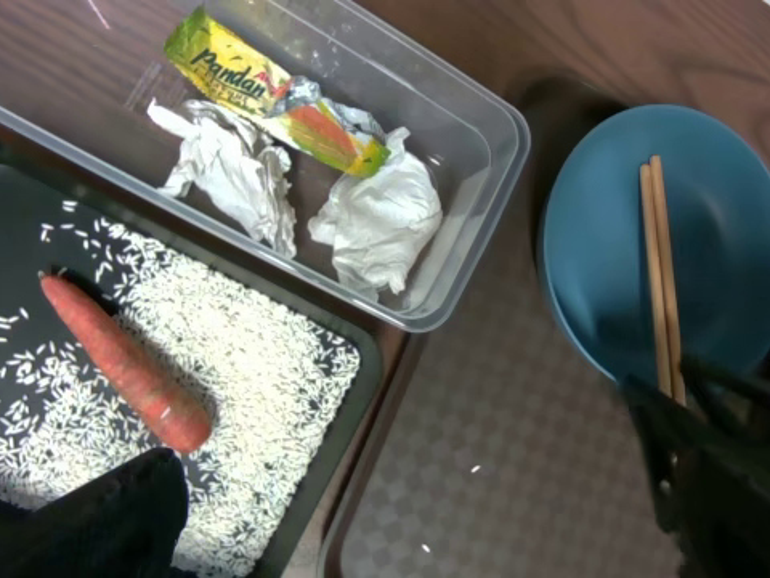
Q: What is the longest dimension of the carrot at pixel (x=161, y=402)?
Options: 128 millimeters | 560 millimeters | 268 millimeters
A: 128 millimeters
